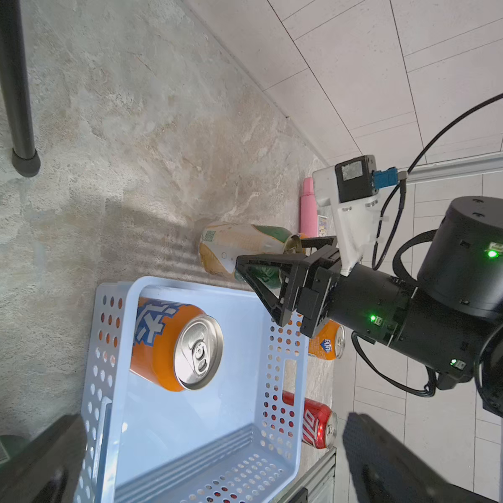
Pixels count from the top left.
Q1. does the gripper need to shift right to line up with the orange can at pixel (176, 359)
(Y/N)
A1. N.

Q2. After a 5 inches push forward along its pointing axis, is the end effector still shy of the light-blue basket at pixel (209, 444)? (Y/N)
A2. Y.

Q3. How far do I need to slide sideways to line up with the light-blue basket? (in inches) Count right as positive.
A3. -0.4

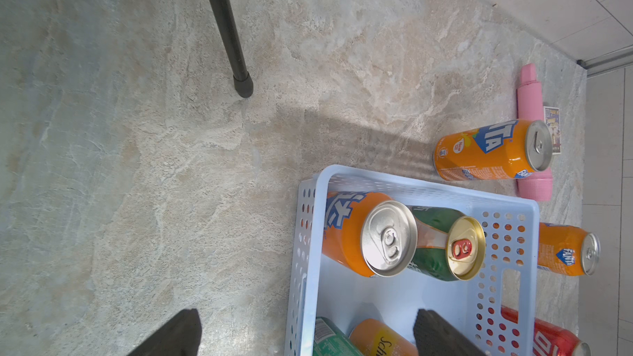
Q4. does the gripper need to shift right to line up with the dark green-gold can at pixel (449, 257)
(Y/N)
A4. Y.

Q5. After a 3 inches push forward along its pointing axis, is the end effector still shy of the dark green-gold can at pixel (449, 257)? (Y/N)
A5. Y.

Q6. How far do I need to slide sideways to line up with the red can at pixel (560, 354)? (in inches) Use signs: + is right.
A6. +12.9

